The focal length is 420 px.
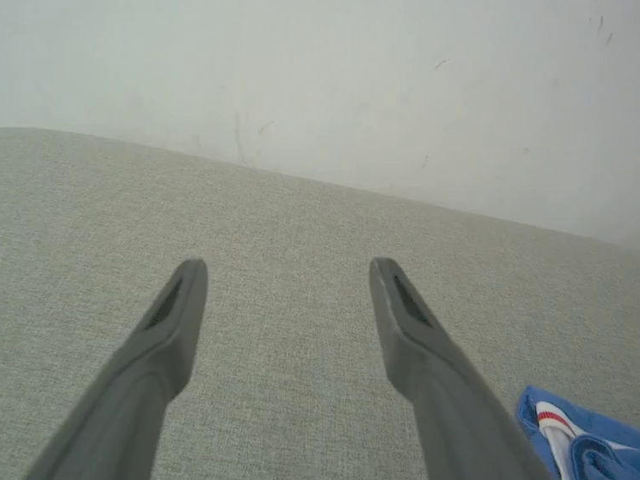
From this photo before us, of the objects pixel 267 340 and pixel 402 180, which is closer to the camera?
pixel 267 340

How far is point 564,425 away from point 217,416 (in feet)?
0.608

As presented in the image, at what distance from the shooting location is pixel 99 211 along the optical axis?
334 millimetres

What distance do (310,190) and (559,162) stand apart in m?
0.374

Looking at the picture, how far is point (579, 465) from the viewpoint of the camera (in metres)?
0.211

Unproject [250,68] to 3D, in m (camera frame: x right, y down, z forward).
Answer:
(-0.091, -0.224, 0.527)

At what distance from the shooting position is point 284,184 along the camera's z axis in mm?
439

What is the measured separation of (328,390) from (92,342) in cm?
13.7

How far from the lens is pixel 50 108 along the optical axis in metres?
0.586

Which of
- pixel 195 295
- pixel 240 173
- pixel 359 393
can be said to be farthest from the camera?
pixel 240 173

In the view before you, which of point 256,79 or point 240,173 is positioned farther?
point 256,79

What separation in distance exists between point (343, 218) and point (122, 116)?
0.396 m

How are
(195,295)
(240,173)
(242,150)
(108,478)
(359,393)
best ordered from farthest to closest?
1. (242,150)
2. (240,173)
3. (359,393)
4. (195,295)
5. (108,478)

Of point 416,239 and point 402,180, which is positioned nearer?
point 416,239

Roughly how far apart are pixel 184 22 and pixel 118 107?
16.6 centimetres

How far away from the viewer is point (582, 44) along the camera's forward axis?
481 millimetres

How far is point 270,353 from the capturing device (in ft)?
0.827

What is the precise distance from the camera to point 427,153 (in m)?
0.585

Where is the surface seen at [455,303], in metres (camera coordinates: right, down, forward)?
(0.101, 0.047, 0.321)

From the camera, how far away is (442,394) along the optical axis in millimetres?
71

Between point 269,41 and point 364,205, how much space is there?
0.251 metres

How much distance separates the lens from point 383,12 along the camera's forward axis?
0.474 meters

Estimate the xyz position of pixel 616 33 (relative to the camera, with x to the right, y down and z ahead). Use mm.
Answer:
(346, -240, 471)
